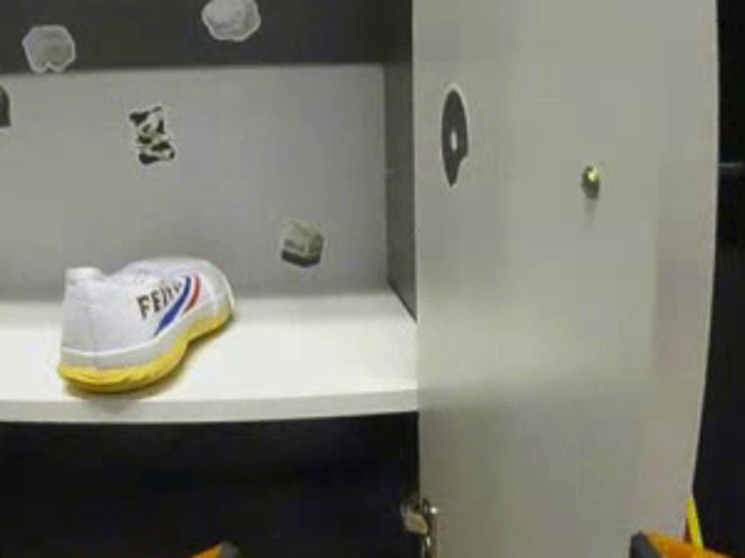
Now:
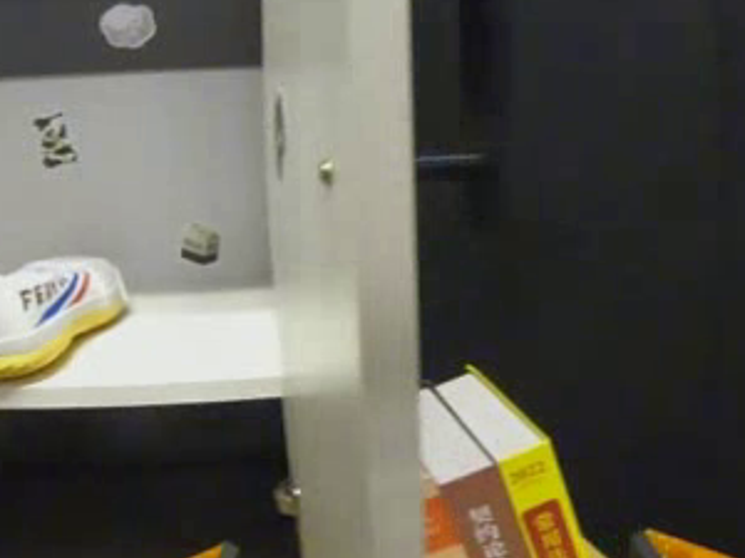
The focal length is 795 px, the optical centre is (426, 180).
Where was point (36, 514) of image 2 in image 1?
[119, 525]
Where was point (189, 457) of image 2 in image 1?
[279, 466]
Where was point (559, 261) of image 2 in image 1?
hidden
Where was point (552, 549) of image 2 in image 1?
out of view
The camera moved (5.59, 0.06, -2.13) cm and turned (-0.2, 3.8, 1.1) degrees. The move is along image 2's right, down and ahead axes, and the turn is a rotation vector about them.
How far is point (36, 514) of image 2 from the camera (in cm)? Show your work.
Same point in image 1: (119, 525)
Lens distortion: too large to triangulate
Depth ≈ 61.2 cm
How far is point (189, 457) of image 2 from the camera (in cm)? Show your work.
Same point in image 1: (279, 466)
Lens distortion: too large to triangulate
Depth ≈ 75.4 cm
